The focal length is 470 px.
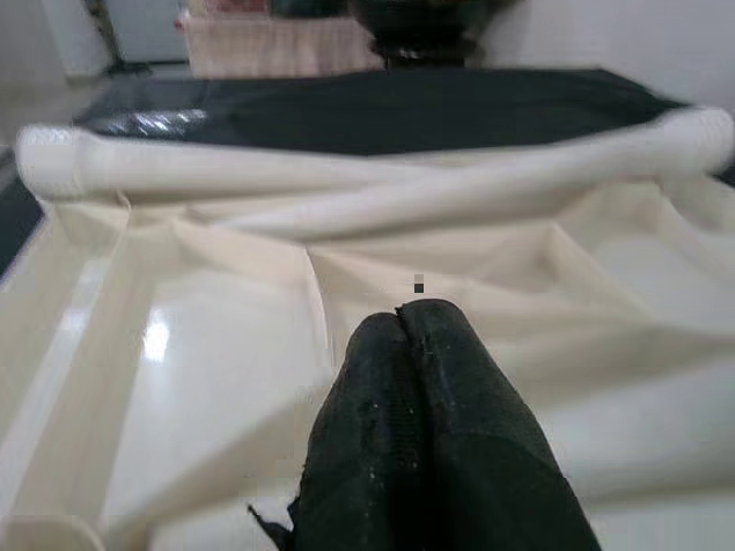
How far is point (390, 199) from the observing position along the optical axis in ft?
1.021

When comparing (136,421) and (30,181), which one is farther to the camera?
(30,181)

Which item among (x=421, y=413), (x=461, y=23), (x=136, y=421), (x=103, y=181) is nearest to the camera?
(x=421, y=413)

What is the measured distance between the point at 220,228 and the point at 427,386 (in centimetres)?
25.9

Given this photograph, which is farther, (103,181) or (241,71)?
(241,71)

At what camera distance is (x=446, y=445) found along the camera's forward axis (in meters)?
0.061

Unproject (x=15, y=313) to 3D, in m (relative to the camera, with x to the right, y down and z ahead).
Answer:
(-0.177, 0.019, 0.235)

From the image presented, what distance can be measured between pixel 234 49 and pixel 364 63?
14.08 inches

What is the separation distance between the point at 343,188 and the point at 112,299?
164 mm

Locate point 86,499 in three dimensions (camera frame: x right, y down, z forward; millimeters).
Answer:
(-100, 80, 167)

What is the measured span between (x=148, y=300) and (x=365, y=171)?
0.550ft

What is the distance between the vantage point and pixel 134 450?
18.4 centimetres

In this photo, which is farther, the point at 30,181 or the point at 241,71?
the point at 241,71

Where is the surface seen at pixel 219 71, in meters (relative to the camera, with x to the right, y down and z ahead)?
(-0.408, -0.561, 1.283)

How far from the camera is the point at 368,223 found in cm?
30.6

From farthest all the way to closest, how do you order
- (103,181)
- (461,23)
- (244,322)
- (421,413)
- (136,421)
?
(461,23) → (103,181) → (244,322) → (136,421) → (421,413)

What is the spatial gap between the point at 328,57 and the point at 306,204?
45.35 inches

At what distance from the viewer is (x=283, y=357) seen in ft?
0.718

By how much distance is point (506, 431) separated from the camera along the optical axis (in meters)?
0.060

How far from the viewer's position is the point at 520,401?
0.069 m

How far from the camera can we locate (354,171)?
1.113ft

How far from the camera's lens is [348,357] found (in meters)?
0.081

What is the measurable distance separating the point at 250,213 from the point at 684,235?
0.299 meters
